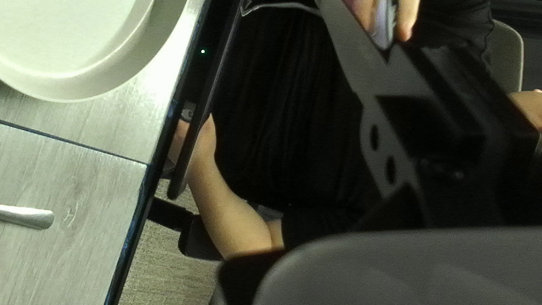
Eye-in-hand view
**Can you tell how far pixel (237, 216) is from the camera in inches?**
42.3 inches.

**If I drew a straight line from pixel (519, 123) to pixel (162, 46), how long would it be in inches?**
16.2 inches.

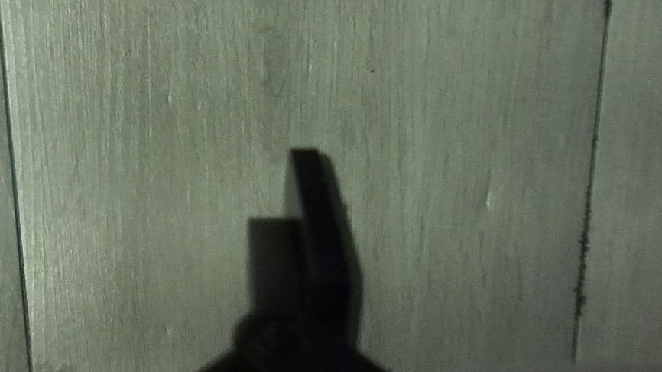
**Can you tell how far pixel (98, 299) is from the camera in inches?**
17.8 inches.

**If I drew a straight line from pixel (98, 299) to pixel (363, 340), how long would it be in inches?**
6.0 inches.

